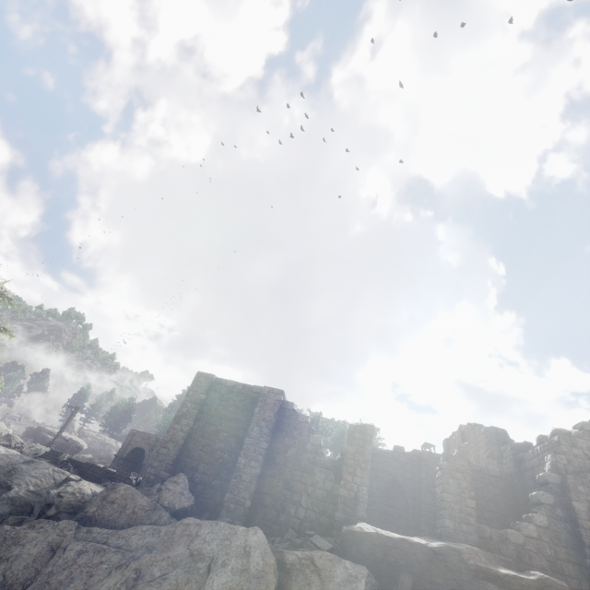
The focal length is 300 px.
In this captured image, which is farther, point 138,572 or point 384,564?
point 384,564

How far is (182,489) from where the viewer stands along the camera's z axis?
13.3 metres

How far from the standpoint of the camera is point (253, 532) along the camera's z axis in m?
10.2

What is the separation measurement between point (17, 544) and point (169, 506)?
5.47 metres

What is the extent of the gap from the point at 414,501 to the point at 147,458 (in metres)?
28.3

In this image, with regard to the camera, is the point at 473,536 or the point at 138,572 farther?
the point at 473,536

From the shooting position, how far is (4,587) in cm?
1012

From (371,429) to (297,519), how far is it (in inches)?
221

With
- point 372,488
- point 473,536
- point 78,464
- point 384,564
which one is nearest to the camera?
point 384,564

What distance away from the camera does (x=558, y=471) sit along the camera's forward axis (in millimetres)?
14031

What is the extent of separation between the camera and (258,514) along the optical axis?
46.6 feet

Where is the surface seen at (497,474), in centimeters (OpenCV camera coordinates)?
(1253, 1110, 1827)

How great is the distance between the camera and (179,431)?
16.9m

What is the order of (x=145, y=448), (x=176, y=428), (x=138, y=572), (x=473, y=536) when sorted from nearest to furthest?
(x=138, y=572)
(x=473, y=536)
(x=176, y=428)
(x=145, y=448)

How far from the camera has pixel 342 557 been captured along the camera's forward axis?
1046 cm

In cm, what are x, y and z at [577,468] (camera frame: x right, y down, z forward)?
(1344, 827, 1403)

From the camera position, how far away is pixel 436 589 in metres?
10.0

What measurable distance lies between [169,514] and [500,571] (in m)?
12.6

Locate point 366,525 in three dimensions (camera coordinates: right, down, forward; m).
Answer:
(2.68, 8.65, 11.05)

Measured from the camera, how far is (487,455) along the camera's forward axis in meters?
22.6

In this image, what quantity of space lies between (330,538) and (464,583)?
4785mm

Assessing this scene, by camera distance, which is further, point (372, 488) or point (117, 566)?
point (372, 488)

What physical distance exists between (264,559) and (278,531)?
513 cm
